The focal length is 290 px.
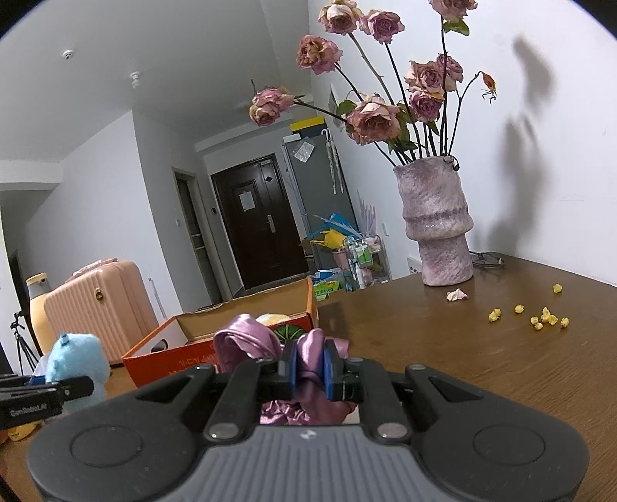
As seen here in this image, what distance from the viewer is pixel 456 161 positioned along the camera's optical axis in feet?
1.459

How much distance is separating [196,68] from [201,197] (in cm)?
219.6

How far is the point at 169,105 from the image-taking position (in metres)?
2.646

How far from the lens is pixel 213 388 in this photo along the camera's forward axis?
0.083m

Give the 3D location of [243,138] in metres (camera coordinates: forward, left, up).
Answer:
(4.437, 1.124, 2.404)

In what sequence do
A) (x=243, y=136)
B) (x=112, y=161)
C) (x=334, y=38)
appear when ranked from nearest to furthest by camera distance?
(x=334, y=38), (x=112, y=161), (x=243, y=136)

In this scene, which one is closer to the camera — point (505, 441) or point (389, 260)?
point (505, 441)

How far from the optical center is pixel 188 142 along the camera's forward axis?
395.8cm

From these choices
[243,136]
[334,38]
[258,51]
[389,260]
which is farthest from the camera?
[243,136]

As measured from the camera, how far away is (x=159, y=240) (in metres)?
2.647

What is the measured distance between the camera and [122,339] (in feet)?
1.788

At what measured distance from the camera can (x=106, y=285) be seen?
20.49 inches

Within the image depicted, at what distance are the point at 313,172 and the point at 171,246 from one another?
1.752 m

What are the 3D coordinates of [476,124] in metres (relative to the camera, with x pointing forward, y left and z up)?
(0.519, -0.393, 0.363)

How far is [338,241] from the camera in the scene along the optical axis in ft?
8.656

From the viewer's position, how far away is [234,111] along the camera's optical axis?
354.1 centimetres

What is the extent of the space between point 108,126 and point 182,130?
4.368ft

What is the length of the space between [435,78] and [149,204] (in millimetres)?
2923

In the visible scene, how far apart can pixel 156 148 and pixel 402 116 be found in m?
3.415

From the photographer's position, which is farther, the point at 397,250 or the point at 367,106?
the point at 397,250

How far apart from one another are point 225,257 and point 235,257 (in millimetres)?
357

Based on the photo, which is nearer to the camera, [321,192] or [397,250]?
[397,250]

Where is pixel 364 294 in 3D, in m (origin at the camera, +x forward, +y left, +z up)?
(0.616, -0.119, -0.033)
